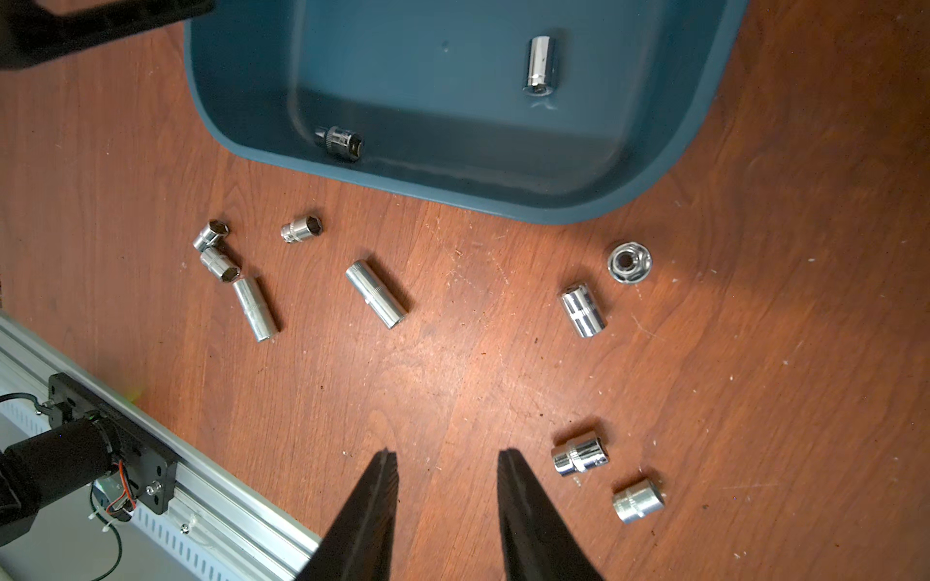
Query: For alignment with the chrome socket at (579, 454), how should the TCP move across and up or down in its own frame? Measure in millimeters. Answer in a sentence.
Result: The alignment correction needed for the chrome socket at (579, 454) in the tool frame is 71 mm right and 74 mm down.
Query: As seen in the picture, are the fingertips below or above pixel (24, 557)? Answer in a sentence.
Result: In the picture, the fingertips are above pixel (24, 557).
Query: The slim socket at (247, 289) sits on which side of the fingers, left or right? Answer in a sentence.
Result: To center on the slim socket at (247, 289), the arm must translate left.
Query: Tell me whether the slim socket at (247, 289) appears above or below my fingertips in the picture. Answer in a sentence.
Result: In the picture, the slim socket at (247, 289) is above the fingertips.
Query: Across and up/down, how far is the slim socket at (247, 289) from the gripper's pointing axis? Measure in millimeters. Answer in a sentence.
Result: To center the slim socket at (247, 289) on the tool axis, the gripper moves 161 mm left and 26 mm down.
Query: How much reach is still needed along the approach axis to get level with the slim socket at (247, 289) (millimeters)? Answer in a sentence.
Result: The along-axis distance from the fingertips to the slim socket at (247, 289) works out to 161 mm.
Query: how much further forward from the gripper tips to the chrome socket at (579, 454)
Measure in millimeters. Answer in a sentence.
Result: Projected onto the approach axis, the distance from the fingertips to the chrome socket at (579, 454) comes to 64 mm.
